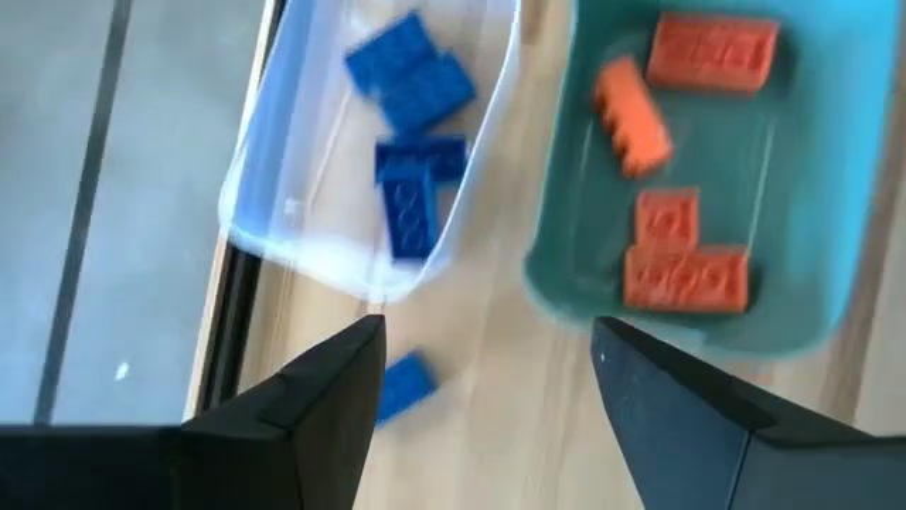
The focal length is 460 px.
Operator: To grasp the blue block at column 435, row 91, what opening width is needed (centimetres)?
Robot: 3.8 cm
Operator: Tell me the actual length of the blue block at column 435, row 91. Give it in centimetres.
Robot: 6.0 cm
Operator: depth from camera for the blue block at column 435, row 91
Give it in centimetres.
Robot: 30.3 cm
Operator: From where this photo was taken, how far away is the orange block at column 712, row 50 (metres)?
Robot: 0.266 m
